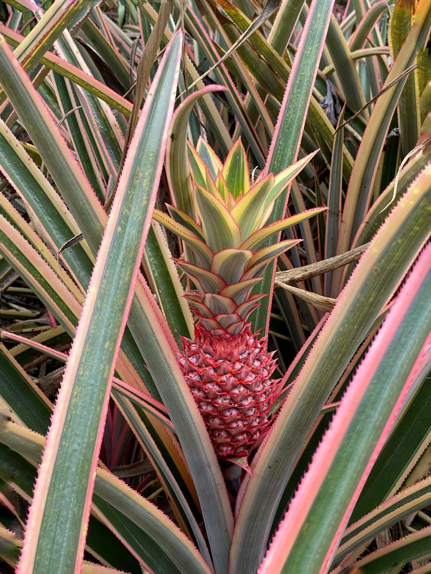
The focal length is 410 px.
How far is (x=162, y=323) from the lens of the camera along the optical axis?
402 millimetres

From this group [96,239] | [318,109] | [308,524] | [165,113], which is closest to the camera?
[308,524]

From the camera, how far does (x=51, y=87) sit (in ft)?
3.28

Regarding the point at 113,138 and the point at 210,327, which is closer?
the point at 210,327

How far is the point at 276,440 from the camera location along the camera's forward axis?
0.40 meters

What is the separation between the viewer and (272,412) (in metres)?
0.58

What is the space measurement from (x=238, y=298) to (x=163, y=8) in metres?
0.30

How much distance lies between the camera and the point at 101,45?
1.00 meters

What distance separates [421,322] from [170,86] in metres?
0.26

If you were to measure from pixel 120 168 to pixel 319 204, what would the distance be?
2.11 feet

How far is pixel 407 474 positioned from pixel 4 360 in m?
0.62

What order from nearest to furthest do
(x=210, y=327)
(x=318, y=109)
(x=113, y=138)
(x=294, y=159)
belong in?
(x=210, y=327)
(x=294, y=159)
(x=113, y=138)
(x=318, y=109)

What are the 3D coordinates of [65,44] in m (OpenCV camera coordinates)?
(-0.25, -0.41, 0.69)

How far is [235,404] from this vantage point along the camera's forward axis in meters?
0.49

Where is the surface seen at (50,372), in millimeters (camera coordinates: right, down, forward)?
(-502, 258, 1239)

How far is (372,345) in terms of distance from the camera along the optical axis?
225 mm

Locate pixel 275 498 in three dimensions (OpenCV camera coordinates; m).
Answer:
(0.07, 0.23, 0.45)

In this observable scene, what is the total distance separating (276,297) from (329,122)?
0.40 metres

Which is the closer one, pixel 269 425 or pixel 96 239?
pixel 96 239

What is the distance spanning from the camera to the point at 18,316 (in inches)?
46.7

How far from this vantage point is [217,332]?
49 centimetres

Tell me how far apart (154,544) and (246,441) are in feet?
0.58

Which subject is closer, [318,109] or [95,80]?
[95,80]
